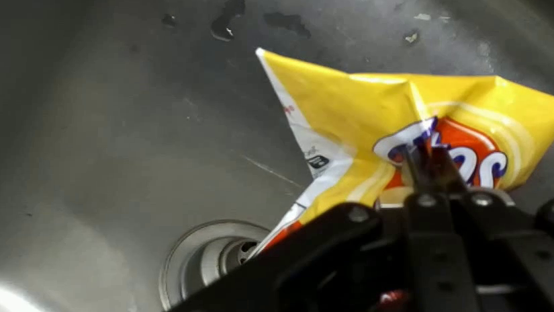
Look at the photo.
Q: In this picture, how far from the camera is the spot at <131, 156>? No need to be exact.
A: Estimated at 13 inches.
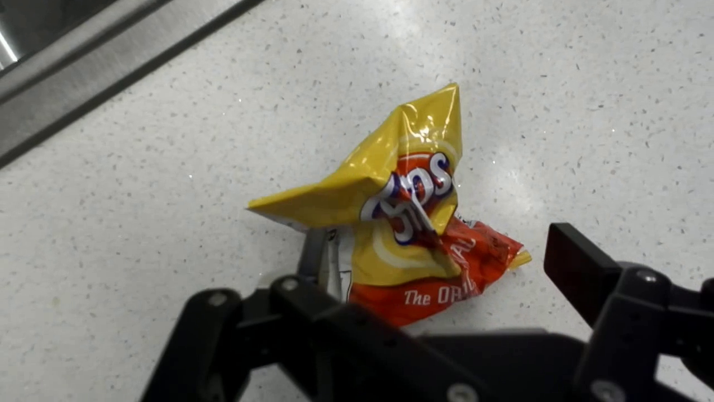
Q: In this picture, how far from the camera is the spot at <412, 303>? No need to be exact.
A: Estimated at 8 inches.
